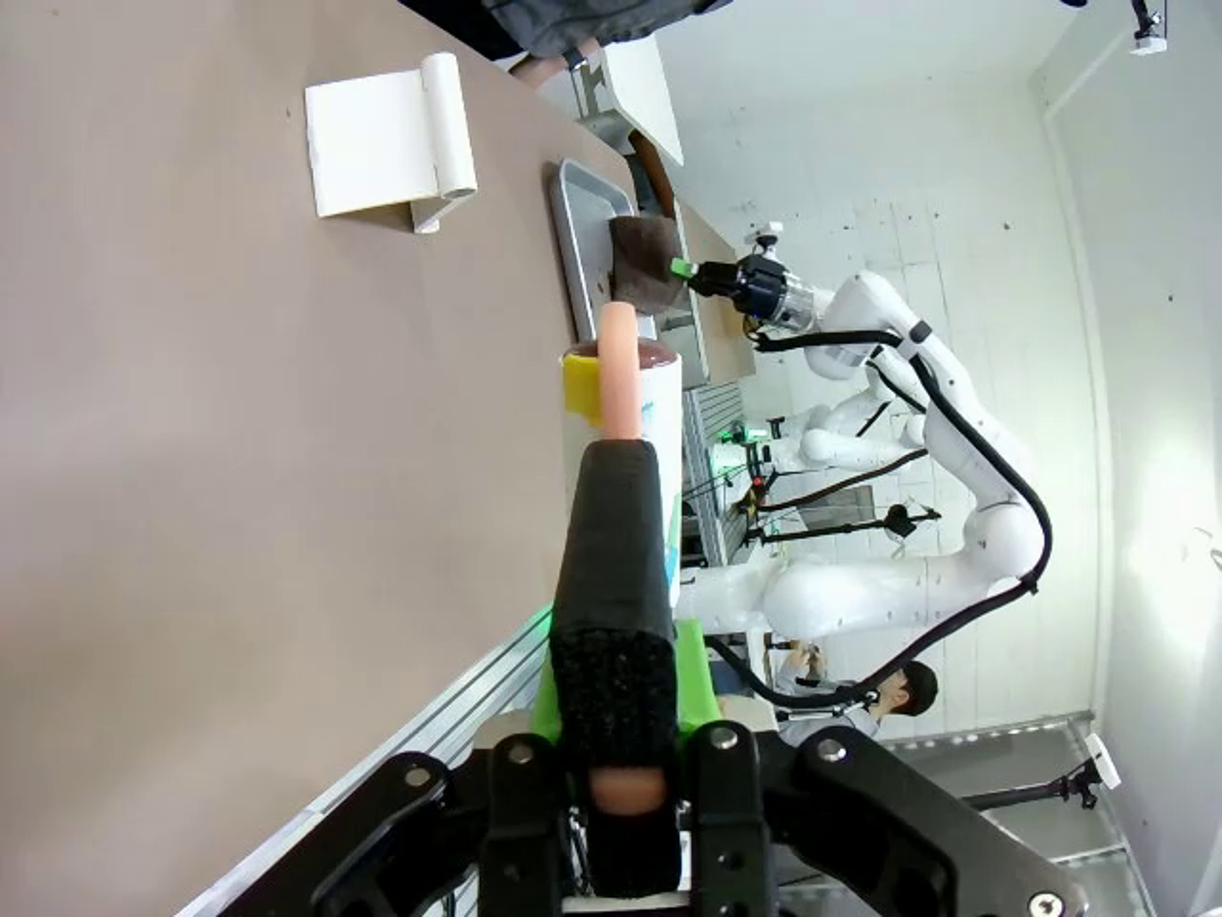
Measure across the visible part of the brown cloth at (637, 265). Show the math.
Physical span ≈ 8.5 cm
Edges: (613, 265), (669, 265)
Span in pixels = 669 - 613 = 56 px
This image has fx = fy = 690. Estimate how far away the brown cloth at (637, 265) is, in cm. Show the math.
Depth = focal length · physical span / span in pixels = 690 · 8.5 / 56 = 104.7 cm
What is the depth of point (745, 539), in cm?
264.8
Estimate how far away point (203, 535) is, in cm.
31.1
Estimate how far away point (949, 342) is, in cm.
358.4
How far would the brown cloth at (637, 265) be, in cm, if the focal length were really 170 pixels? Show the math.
Depth = focal length · physical span / span in pixels = 170 · 8.5 / 56 = 25.8 cm
